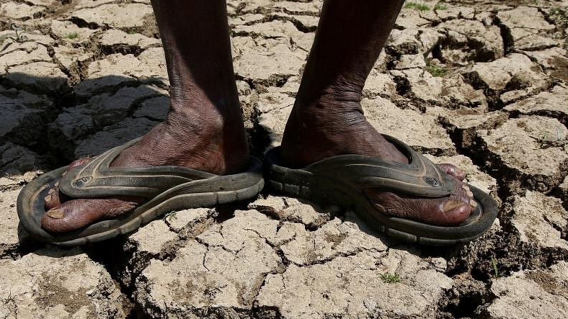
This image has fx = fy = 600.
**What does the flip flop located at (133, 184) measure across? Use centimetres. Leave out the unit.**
8.8

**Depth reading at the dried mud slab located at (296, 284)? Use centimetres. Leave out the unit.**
57.3

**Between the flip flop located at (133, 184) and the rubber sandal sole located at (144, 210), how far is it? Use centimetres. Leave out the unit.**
3.6

